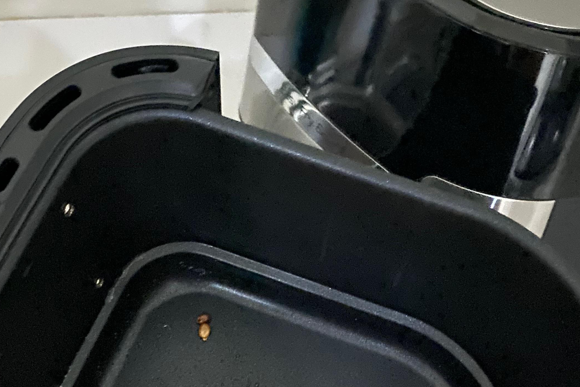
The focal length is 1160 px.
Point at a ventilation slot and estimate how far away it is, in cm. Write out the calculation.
Pixel: (145, 67)
Edge pixels: (111, 71), (177, 65)
Span in pixels = sqrt((177 - 111)^2 + (71 - 65)^2) = 66 px
True span: about 2.4 cm
Distance = focal length * true span / span in pixels = 1160 * 2.4 / 66 = 42.2 cm
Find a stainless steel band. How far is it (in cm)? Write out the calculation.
Pixel: (339, 143)
Edge pixels: (246, 87), (544, 228)
Span in pixels = sqrt((544 - 246)^2 + (228 - 87)^2) = 330 px
True span: about 12.6 cm
Distance = focal length * true span / span in pixels = 1160 * 12.6 / 330 = 44.3 cm
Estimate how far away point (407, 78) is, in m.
0.40
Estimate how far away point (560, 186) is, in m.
0.40
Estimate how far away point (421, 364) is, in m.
0.46
